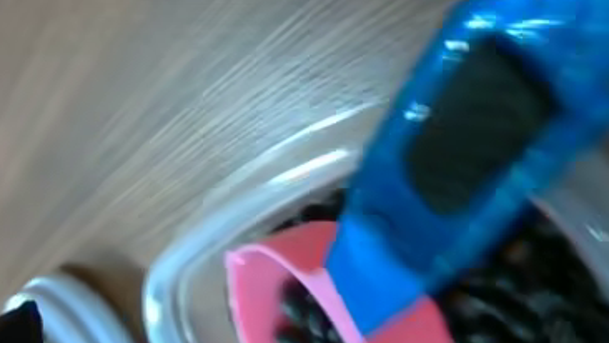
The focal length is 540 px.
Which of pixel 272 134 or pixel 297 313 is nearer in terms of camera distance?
pixel 297 313

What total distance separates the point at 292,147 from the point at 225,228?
0.083m

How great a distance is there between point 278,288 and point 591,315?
91 millimetres

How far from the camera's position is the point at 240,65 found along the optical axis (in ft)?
0.726

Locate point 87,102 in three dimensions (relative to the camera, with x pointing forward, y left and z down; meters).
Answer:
(0.308, 0.125, -0.040)

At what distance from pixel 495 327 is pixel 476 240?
8.8 cm

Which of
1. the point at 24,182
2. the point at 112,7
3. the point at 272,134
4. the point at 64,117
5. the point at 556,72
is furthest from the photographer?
the point at 24,182

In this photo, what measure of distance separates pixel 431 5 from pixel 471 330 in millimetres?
97

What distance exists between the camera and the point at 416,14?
0.166 m

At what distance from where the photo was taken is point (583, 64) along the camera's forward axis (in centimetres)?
5.8

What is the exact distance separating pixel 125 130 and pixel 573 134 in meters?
0.265

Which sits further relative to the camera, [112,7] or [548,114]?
[112,7]

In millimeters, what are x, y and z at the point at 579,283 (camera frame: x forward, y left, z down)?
(135, -68, 28)

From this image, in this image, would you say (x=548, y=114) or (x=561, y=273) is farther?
(x=561, y=273)

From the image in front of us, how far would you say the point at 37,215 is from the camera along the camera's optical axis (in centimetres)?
40.9

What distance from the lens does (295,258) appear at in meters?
0.133

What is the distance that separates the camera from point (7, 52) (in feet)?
1.151

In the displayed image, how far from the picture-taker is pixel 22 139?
38.1 centimetres

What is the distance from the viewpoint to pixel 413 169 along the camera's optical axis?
0.082 metres

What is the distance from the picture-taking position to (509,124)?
67 millimetres

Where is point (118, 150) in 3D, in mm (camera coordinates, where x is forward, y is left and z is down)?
(303, 104, -12)

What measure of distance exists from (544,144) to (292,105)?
0.153 metres

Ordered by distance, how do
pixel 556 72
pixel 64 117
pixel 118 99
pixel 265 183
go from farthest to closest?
pixel 64 117
pixel 118 99
pixel 265 183
pixel 556 72
